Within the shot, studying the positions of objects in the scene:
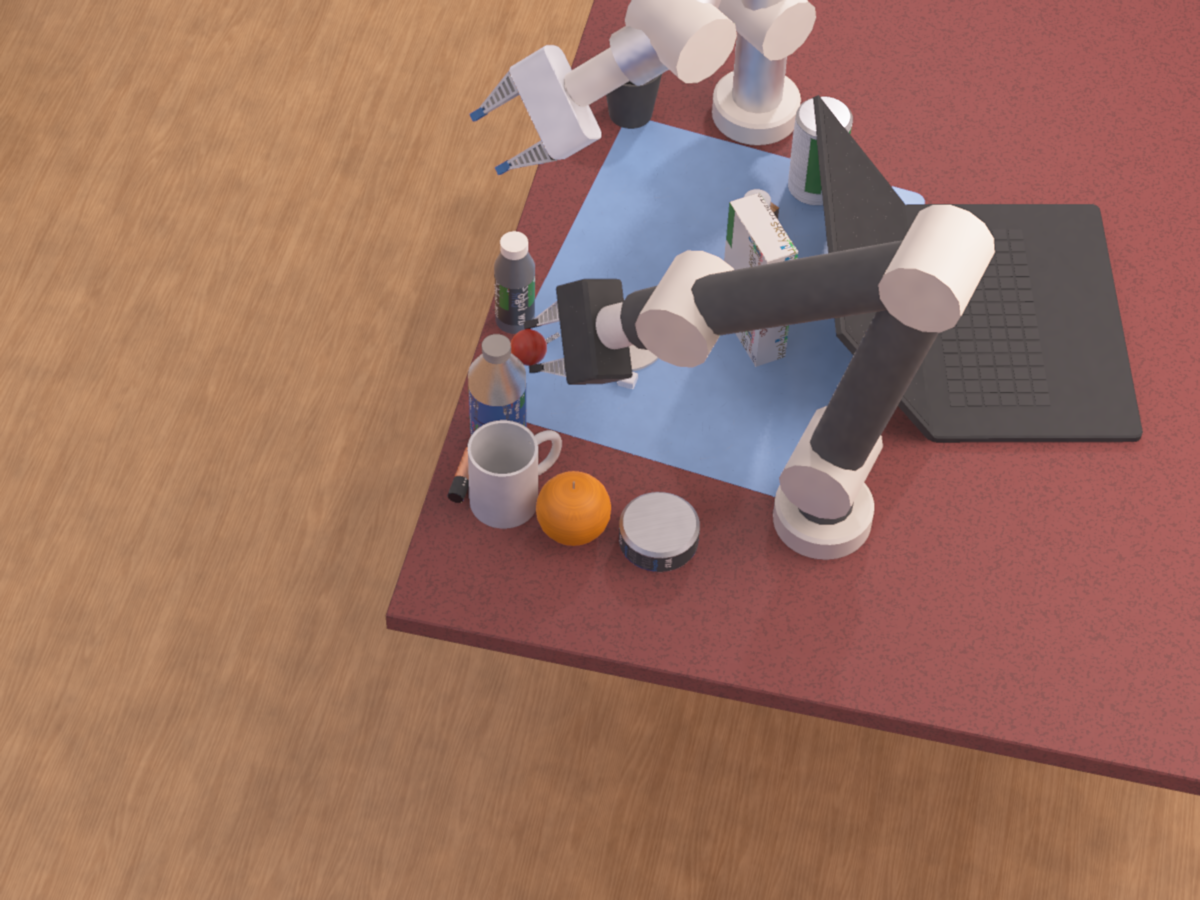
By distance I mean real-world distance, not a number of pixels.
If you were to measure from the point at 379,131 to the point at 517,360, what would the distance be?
1.312 metres

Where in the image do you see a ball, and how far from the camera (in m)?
(529, 347), 2.611 m

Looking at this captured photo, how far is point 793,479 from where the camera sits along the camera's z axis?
2.513m

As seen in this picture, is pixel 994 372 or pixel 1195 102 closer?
pixel 994 372

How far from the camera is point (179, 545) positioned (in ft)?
10.925

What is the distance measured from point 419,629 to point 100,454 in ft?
3.375

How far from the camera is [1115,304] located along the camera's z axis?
2798 millimetres

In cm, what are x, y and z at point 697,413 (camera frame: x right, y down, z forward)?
(10.8, -4.0, 270.6)

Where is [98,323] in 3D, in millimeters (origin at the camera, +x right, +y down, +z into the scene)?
(-732, -185, 3565)

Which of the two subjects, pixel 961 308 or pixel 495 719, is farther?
pixel 495 719

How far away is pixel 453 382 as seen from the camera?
3.510 meters

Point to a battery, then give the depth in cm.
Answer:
(460, 481), 262.2 cm

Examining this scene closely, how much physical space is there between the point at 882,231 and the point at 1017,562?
42.6cm

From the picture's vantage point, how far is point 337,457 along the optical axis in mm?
3425

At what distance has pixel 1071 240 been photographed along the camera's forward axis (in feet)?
9.371

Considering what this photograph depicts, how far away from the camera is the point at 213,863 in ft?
9.975

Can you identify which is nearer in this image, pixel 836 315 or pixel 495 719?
pixel 836 315

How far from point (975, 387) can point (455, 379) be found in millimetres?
1012

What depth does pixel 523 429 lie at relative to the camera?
2.573m
